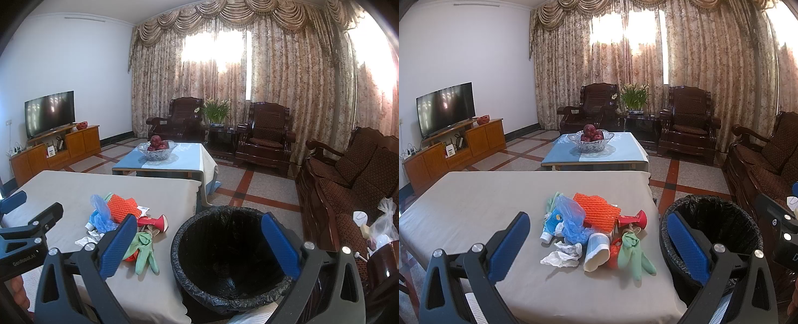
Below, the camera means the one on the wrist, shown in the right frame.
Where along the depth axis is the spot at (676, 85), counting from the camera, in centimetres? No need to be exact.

about 235 centimetres

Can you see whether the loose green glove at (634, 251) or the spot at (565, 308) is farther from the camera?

the loose green glove at (634, 251)

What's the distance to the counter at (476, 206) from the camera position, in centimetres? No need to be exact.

about 51 centimetres

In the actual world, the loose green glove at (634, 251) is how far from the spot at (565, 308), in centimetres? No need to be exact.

about 20 centimetres

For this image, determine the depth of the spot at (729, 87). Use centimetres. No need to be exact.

about 187 centimetres

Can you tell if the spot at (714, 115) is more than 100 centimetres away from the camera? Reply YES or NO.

YES

